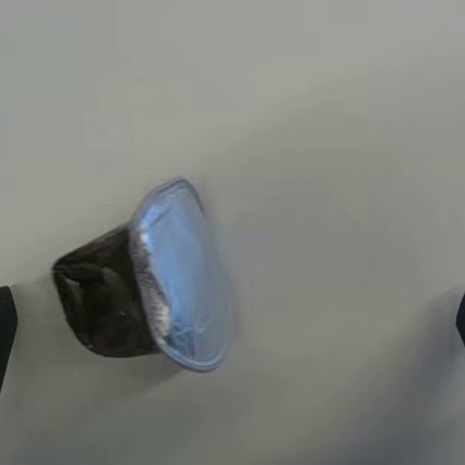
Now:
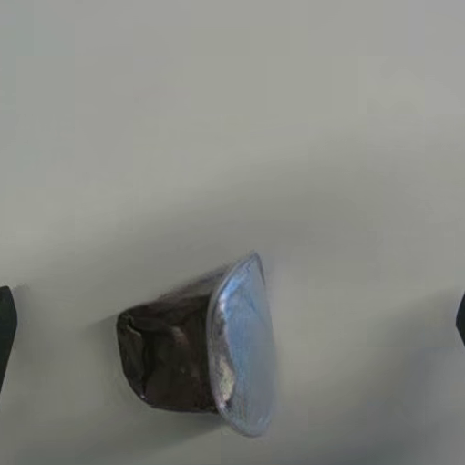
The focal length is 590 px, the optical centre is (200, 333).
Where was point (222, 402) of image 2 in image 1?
[161, 338]
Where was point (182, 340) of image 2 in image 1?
[115, 280]
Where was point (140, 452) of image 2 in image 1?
[105, 407]
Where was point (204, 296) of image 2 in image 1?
[125, 229]
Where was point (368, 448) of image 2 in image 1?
[341, 371]
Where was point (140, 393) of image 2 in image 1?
[88, 343]
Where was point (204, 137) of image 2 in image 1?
[119, 68]
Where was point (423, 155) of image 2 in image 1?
[355, 51]
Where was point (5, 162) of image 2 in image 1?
out of view
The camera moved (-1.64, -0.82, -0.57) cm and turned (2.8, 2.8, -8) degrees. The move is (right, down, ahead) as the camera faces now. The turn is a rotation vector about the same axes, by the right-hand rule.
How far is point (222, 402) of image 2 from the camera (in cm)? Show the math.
Same point in image 1: (161, 338)
Lens distortion: small
With the camera's turn undone = (161, 338) rotated by (-2.8, -2.8, 8) degrees = (130, 359)
Disparity in x = 130 − 222 = -92 px
Pixels from centre = 130 − 200 = -70 px
Depth = (focal length × move right − pixels from centre × move ahead) ÷ disparity = (590 × (-1.64) − (-70) × (-0.57)) ÷ (-92) = (-967.6 − 39.9) ÷ (-92) = -1007.5 ÷ (-92) = 11.0 cm
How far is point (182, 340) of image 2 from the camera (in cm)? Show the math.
Same point in image 1: (115, 280)
Lens distortion: small
With the camera's turn undone = (115, 280) rotated by (-2.8, -2.8, 8) degrees = (92, 295)
Disparity in x = 92 − 182 = -90 px
Pixels from centre = 92 − 200 = -108 px
Depth = (focal length × move right − pixels from centre × move ahead) ÷ disparity = (590 × (-1.64) − (-108) × (-0.57)) ÷ (-90) = (-967.6 − 61.56) ÷ (-90) = -1029.16 ÷ (-90) = 11.4 cm
